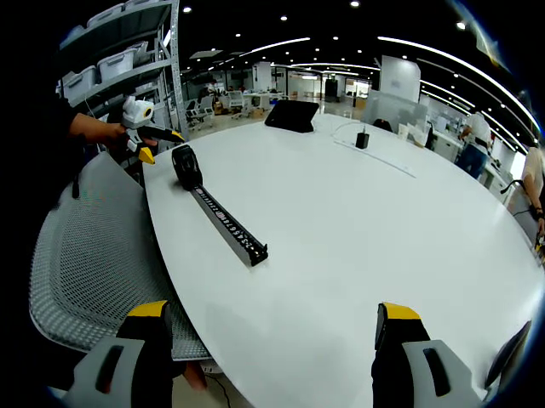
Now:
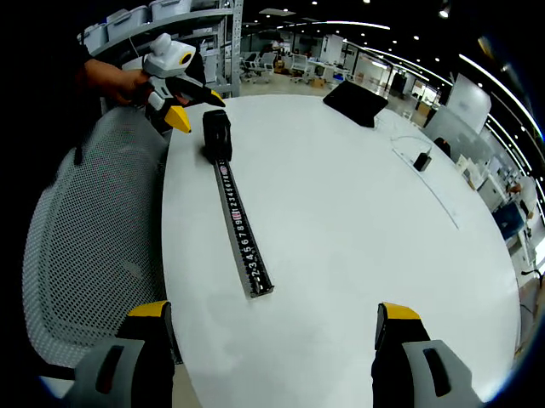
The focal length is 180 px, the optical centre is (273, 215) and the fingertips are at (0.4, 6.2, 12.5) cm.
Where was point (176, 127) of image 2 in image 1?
[147, 162]
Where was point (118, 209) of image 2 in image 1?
[115, 231]
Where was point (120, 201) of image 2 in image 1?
[115, 226]
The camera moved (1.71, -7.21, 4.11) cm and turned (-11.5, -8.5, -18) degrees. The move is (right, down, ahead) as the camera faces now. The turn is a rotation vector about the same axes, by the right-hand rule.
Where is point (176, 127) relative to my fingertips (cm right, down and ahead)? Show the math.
In image 1: (147, 162)
Lens distortion: too large to triangulate
Estimated depth ~ 20.8 cm
Right of the camera ~ -13.9 cm
Down from the camera ~ -12.7 cm
From the fingertips = (right, down, depth) - fingertips = (-13.9, -12.7, 20.8) - (0.4, 6.2, 12.5) = (-14.3, -18.9, 8.3) cm
Would the fingertips close on that exact spot? no
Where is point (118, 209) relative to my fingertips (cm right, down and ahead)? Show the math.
In image 1: (115, 231)
Lens distortion: too large to triangulate
Estimated depth ~ 18.1 cm
Right of the camera ~ -21.5 cm
Down from the camera ~ -0.8 cm
From the fingertips = (right, down, depth) - fingertips = (-21.5, -0.8, 18.1) - (0.4, 6.2, 12.5) = (-21.9, -7.0, 5.6) cm
Would the fingertips close on that exact spot? no
